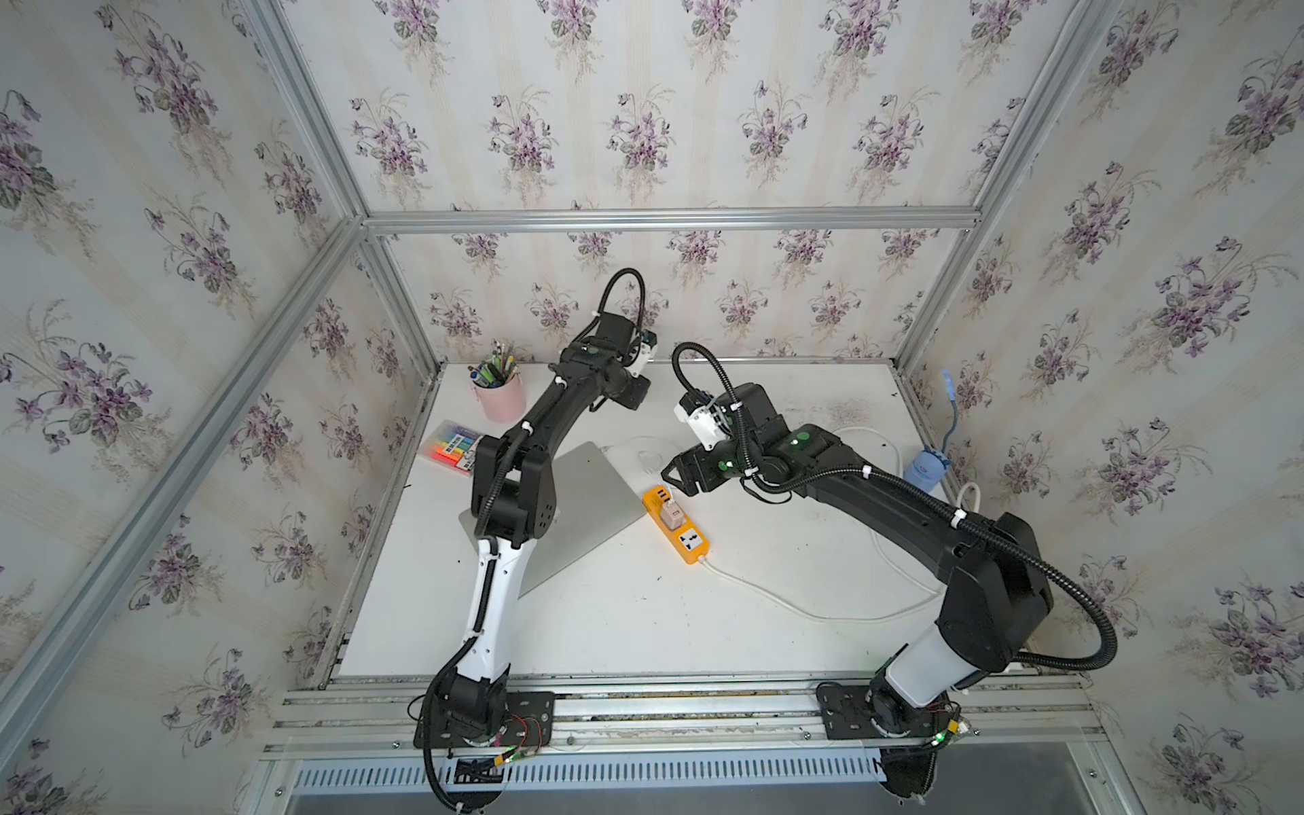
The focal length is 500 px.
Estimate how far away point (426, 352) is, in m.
1.185
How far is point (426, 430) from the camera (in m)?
1.085
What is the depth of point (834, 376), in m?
1.214
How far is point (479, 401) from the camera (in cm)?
106.1
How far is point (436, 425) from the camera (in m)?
1.088
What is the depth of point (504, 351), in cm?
103.5
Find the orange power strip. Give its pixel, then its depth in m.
(689, 542), 0.893 m
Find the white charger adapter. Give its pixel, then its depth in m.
(673, 514), 0.876 m
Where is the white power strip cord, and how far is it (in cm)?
(718, 570), 88.8 cm
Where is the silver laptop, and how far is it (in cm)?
(587, 483), 100.8 cm
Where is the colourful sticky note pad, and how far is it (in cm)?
(447, 443), 104.6 cm
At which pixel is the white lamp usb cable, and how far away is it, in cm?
(841, 428), 109.7 cm
